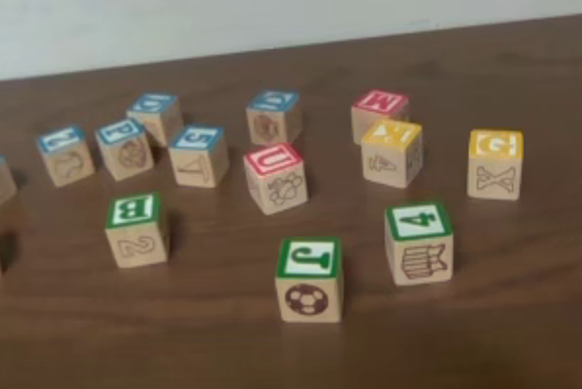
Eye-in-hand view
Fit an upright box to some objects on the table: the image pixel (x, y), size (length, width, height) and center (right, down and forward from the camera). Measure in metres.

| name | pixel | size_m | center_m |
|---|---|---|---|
| wooden alphabet block | [309, 278] | [0.031, 0.025, 0.031] | [0.010, 0.045, 0.326] |

